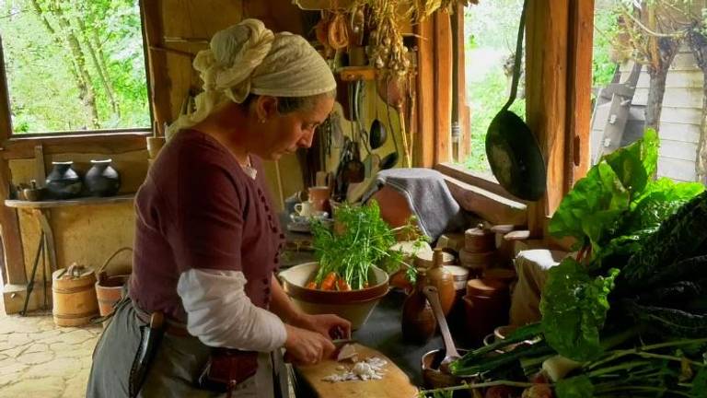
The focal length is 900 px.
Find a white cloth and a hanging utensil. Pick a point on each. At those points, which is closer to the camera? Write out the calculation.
White cloth: pixel (256, 68), depth ≈ 199.2 cm
Hanging utensil: pixel (353, 151), depth ≈ 404.1 cm
Comparison: 199.2 < 404.1
Closer to the camera: white cloth
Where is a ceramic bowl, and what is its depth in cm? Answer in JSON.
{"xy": [333, 298], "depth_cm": 239.2}
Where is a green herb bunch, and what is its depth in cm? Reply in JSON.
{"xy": [358, 244], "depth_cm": 257.7}
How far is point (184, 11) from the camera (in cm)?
495.9
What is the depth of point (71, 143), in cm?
507.0
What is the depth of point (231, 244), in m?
1.95
